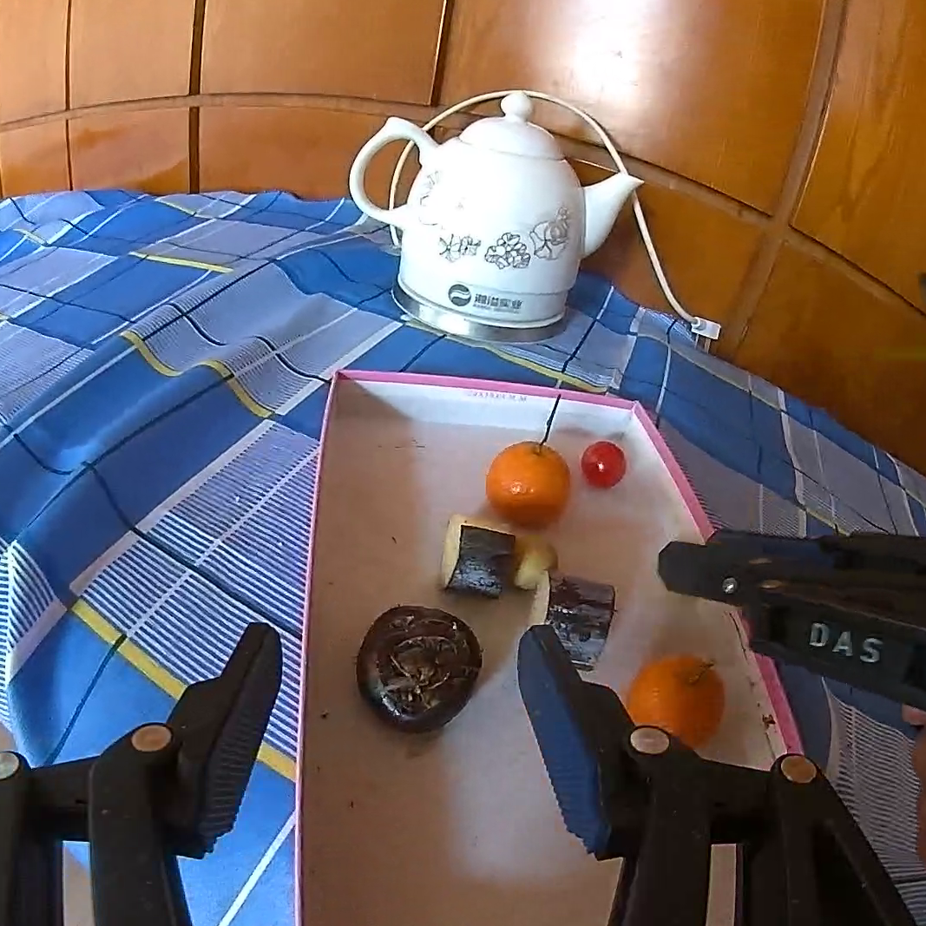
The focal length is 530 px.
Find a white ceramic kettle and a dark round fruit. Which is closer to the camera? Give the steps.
White ceramic kettle: at (489, 237), depth ≈ 34.7 cm
Dark round fruit: at (420, 666), depth ≈ 17.0 cm
Depths: 17.0 < 34.7
Closer to the camera: dark round fruit
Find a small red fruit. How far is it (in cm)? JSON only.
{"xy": [604, 464], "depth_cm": 27.1}
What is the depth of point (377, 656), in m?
0.174
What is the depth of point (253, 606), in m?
0.207
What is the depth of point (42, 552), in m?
0.190
